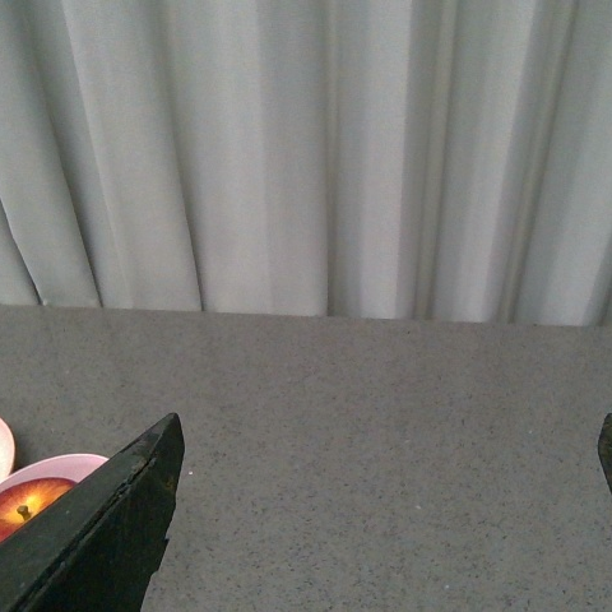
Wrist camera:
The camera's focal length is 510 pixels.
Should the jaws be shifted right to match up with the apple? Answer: no
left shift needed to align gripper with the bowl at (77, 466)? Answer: yes
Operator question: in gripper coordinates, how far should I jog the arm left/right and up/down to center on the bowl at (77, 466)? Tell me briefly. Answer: It's 22.2 centimetres left and 24.4 centimetres down.
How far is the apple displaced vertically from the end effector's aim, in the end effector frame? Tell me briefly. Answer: Roughly 23.1 centimetres down.
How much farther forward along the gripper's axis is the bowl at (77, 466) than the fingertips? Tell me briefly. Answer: 21.6 centimetres more.
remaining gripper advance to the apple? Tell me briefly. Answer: About 16.8 centimetres along the axis.
